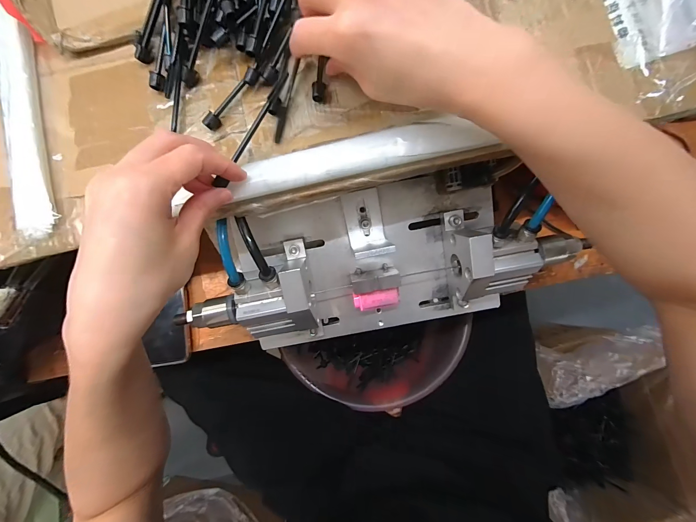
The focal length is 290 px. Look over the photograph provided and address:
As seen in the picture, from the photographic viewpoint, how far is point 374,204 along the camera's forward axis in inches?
11.93

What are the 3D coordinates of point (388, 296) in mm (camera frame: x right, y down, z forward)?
(42, 37, 305)

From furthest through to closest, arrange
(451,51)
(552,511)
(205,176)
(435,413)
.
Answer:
(552,511), (435,413), (205,176), (451,51)

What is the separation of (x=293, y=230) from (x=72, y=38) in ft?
0.787

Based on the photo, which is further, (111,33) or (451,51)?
(111,33)

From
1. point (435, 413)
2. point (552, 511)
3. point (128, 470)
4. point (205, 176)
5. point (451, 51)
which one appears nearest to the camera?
point (451, 51)

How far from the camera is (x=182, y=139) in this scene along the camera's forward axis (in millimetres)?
181

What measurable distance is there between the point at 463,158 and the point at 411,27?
0.101 meters

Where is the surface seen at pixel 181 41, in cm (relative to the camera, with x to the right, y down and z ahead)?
(-13.4, -17.6, 23.5)

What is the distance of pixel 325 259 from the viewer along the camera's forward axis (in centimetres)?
31.9

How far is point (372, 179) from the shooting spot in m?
0.228

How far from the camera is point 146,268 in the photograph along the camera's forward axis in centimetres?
15.6

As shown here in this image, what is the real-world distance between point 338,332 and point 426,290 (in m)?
0.110

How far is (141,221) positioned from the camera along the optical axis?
0.152 m

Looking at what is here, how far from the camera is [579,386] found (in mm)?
579

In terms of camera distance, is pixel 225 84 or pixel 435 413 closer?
pixel 225 84

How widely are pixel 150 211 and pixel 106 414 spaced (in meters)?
0.135

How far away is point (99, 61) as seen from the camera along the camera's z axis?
0.822 ft

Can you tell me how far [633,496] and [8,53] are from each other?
1.390 meters

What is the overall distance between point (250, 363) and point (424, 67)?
500 mm

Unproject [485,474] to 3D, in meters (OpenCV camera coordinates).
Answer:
(0.173, 0.268, 0.368)

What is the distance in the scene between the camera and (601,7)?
223mm

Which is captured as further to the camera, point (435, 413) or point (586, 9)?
point (435, 413)
